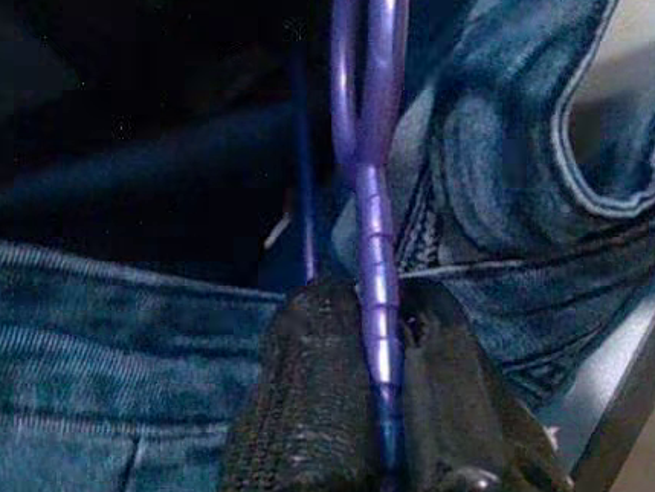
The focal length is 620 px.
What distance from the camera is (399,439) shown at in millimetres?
70

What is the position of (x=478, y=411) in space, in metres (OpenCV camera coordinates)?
(0.016, 0.017, 0.064)

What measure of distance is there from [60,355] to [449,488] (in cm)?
9.3

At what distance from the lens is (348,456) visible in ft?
0.20

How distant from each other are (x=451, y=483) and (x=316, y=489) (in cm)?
1.3

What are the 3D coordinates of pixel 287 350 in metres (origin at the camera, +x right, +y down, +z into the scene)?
(-0.005, 0.012, 0.072)

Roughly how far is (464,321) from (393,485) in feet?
0.07

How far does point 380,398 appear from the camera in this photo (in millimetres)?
72

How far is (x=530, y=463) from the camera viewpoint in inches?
2.47

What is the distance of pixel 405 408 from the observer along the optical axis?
67mm

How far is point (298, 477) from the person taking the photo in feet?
0.19

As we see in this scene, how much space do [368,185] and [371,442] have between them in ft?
0.12

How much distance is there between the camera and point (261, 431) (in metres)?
0.06

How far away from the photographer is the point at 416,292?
0.279ft

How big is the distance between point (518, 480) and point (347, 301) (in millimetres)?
31

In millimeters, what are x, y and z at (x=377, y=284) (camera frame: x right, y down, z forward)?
(7, 5, 80)

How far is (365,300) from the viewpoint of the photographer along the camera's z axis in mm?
80
